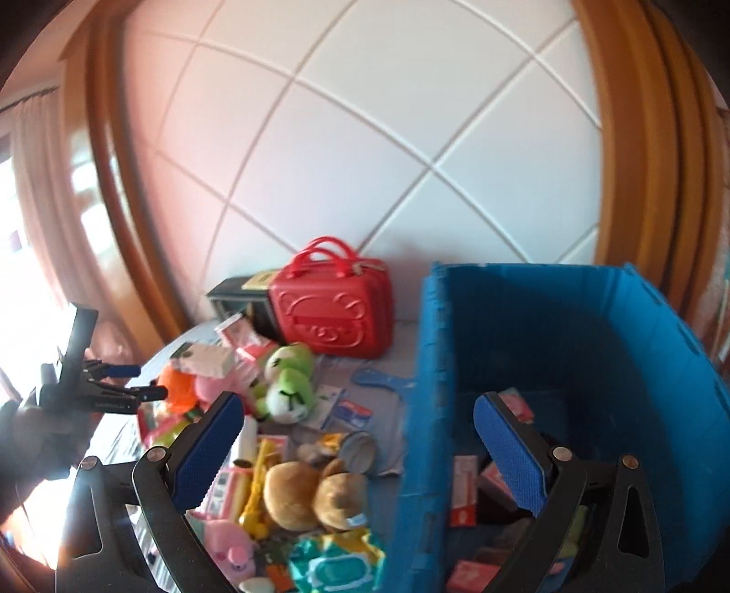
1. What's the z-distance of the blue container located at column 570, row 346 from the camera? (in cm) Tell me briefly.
Estimated at 45.0 cm.
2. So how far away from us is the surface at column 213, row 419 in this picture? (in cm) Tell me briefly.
8.7 cm.
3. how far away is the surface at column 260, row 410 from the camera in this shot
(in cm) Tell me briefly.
It's roughly 54.0 cm from the lens.
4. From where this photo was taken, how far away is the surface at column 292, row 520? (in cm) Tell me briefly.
Approximately 33.6 cm.
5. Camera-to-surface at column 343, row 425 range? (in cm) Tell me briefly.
I'd estimate 52.6 cm.
